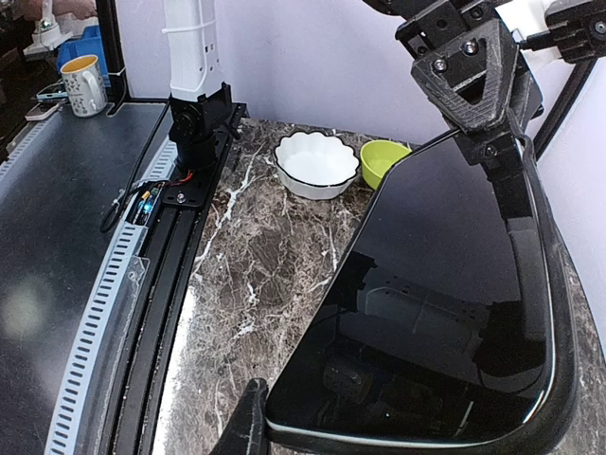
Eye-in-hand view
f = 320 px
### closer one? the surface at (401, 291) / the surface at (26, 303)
the surface at (401, 291)

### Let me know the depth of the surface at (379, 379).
~73 millimetres

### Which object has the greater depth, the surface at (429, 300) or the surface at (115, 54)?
the surface at (115, 54)

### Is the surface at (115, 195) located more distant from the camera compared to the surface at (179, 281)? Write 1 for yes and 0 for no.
1

